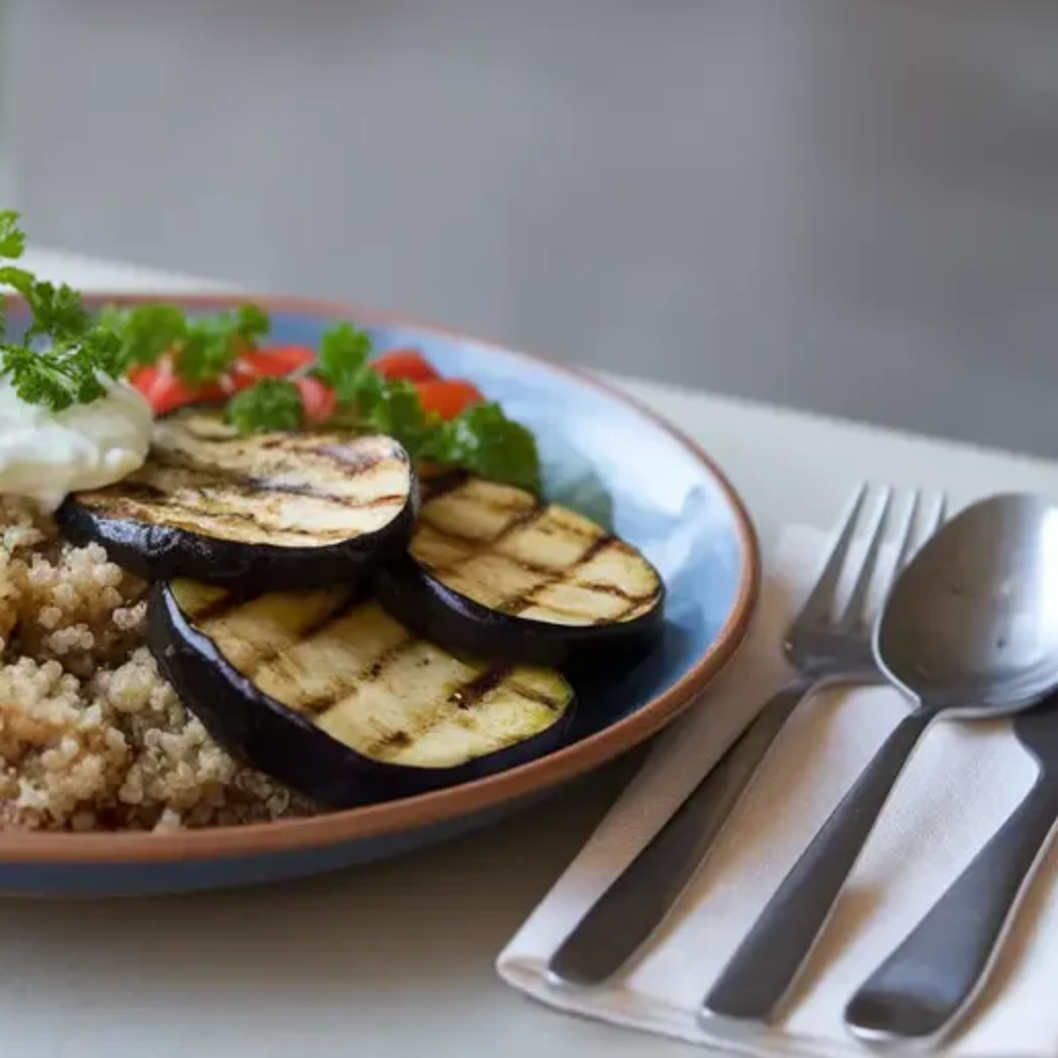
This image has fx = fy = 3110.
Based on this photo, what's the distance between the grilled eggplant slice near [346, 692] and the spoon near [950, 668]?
13.3 cm

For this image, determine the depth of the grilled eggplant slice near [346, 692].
57.5 cm

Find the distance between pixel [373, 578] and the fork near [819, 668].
9.5 cm

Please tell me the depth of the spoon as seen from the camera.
62.4 cm

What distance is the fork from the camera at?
63.1 cm

